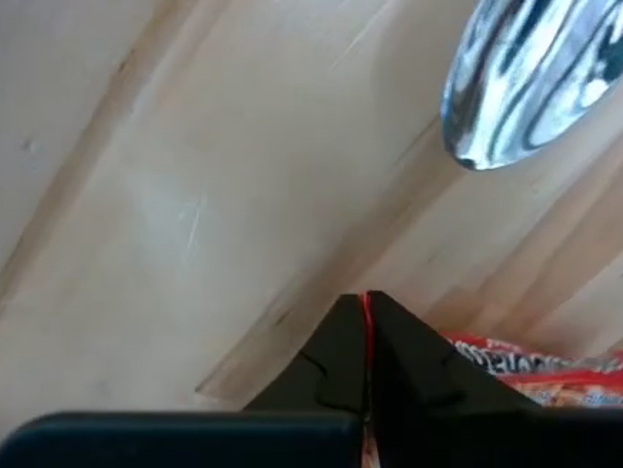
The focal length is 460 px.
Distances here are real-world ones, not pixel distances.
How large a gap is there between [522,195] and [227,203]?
0.073 metres

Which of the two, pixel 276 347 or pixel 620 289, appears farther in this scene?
pixel 620 289

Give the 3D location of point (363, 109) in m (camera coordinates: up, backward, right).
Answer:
(0.025, -0.093, 0.010)

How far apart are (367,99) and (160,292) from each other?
0.064 m

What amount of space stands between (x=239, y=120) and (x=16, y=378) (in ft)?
0.284

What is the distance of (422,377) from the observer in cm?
6.7

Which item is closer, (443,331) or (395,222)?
(395,222)

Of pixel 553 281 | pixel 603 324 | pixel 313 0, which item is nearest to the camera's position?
pixel 313 0

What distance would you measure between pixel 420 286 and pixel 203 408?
73 mm

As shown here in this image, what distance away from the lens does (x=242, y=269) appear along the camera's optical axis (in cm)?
11.0

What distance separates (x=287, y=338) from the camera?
128mm

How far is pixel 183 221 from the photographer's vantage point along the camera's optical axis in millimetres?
99

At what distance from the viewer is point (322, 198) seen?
103 mm

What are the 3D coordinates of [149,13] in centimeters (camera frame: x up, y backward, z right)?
(3.6, -7.4, -2.6)

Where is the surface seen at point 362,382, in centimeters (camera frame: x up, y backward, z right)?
(-2.1, -6.6, 0.7)

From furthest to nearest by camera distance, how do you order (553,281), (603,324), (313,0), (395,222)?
(603,324), (553,281), (395,222), (313,0)

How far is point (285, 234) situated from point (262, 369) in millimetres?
48

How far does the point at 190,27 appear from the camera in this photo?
0.252 ft

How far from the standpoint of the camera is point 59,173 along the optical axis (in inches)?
3.41

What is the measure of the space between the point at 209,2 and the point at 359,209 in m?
0.053

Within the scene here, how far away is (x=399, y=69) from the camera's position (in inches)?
3.51

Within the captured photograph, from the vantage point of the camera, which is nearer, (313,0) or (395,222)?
(313,0)

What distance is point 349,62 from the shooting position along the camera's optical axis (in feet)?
0.283
